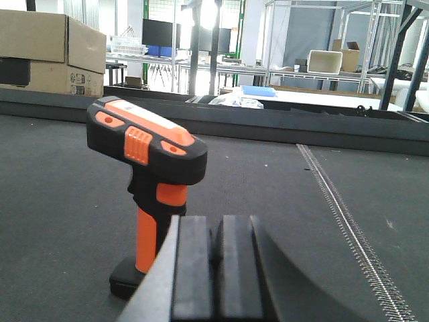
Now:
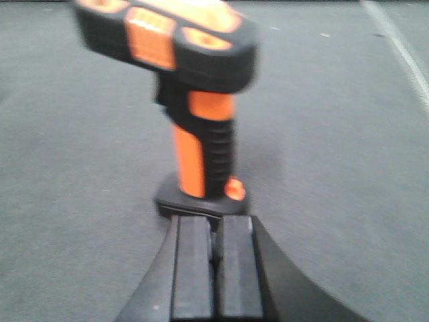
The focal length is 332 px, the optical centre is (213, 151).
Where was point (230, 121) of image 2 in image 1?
[183, 207]
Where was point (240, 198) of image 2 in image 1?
hidden
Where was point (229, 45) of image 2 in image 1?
[188, 153]
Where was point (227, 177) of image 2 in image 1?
hidden
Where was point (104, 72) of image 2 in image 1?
[76, 177]
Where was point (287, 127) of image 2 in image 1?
hidden
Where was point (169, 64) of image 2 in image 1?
[144, 159]
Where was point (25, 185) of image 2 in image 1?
out of view
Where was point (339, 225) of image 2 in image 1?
hidden
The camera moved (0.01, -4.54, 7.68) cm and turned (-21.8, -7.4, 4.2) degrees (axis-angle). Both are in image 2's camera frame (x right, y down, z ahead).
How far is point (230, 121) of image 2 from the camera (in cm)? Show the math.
Match in image 1: (183, 207)
Lens distortion: small
Corrected for the turn = (183, 207) rotated by (21.8, 7.4, -4.2) degrees = (226, 79)
Parallax in y = 79 - 121 = -42 px
Pixels from centre = 79 - 151 = -72 px
Depth = (focal length * move down - pixels from centre * move ahead) / parallax = (332 * (-4.54) - (-72) * 7.68) / (-42) = (-1507.28 - (-552.96)) / (-42) = -954.32 / (-42) = 22.7 cm
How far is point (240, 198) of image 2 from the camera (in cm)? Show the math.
Match in image 1: hidden, so can't triangulate
Depth by eye: about 27.2 cm
